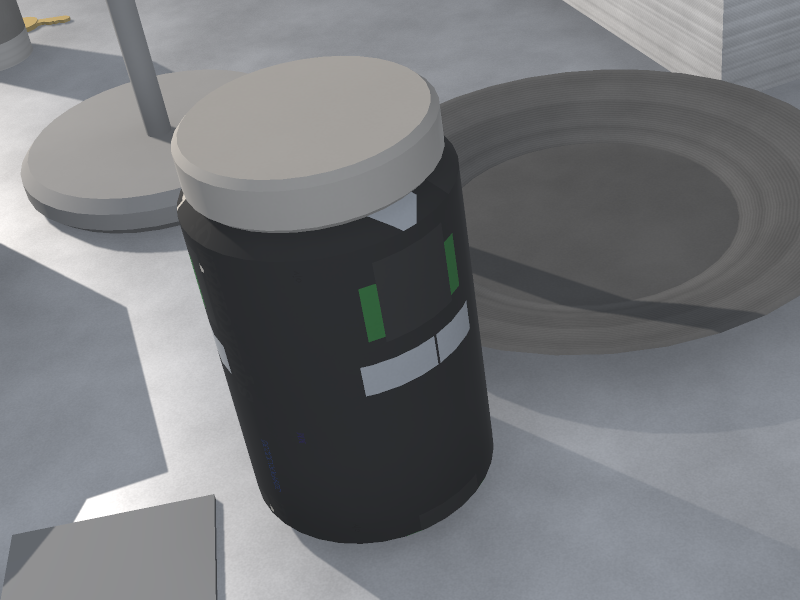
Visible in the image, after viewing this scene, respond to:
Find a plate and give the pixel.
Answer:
[625,208]

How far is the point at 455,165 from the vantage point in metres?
0.302

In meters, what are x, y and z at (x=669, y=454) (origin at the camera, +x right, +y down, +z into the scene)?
(0.083, 0.048, 0.357)

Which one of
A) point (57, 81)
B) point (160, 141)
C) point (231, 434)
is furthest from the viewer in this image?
point (57, 81)

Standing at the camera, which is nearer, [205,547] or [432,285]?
[432,285]

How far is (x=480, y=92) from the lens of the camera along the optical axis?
0.532 m

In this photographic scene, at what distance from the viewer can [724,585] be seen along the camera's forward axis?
0.315 m

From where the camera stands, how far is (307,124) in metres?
0.290

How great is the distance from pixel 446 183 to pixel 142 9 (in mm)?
490

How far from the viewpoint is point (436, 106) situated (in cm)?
29.1

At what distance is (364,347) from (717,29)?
0.962ft

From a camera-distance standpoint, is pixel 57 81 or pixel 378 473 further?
pixel 57 81

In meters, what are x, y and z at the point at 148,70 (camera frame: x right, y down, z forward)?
(-0.112, -0.102, 0.515)

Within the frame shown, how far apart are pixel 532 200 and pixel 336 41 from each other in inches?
8.53

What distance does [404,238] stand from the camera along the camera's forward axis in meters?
0.283

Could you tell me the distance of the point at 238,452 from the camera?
1.263ft

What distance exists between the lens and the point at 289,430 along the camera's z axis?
315mm

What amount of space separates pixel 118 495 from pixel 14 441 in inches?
2.14
